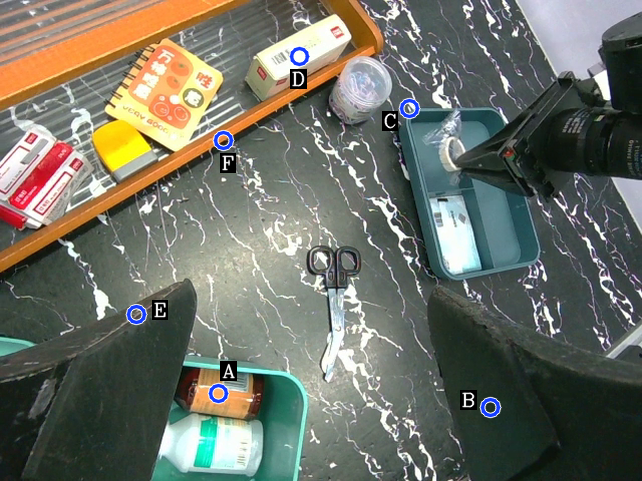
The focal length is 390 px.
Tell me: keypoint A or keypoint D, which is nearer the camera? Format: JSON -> {"estimate": "keypoint A"}
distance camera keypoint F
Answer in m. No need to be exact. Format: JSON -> {"estimate_m": 0.43}
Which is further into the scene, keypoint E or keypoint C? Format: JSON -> {"estimate": "keypoint C"}
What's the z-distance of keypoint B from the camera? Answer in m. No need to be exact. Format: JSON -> {"estimate_m": 0.10}
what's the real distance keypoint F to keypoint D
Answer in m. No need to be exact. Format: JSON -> {"estimate_m": 0.12}
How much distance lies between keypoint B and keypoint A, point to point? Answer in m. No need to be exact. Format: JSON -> {"estimate_m": 0.28}
